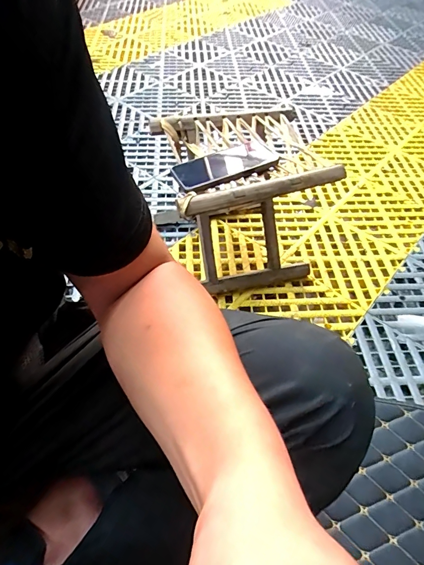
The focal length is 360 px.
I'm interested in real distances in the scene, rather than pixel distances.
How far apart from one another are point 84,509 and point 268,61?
1.702 meters

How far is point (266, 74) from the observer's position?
1405 millimetres

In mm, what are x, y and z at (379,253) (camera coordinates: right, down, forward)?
(381, -66, 811)

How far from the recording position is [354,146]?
1.113 metres

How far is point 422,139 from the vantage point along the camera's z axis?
1168mm

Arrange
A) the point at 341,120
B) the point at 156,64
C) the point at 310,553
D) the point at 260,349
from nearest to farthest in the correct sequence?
the point at 310,553, the point at 260,349, the point at 341,120, the point at 156,64

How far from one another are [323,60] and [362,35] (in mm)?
484

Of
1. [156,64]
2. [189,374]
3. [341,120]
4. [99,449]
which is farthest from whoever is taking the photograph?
[156,64]

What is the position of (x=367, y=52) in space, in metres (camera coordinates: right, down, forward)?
(0.722, -1.066, 1.657)

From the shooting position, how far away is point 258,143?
64.1 centimetres

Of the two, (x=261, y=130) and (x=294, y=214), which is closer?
(x=261, y=130)

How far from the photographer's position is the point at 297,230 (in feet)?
2.776

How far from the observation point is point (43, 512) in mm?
395

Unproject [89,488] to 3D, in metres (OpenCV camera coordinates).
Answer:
(-0.143, 0.241, 0.418)

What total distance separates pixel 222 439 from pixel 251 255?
0.636 meters

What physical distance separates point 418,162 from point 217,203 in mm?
860

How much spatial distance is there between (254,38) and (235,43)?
0.141 m

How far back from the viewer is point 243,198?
53.7 centimetres

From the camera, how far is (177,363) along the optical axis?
0.773 feet

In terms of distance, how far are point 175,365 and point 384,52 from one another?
203.7cm

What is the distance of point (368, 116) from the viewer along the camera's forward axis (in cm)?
124.1

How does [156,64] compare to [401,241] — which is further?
[156,64]

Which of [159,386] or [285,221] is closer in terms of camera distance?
[159,386]
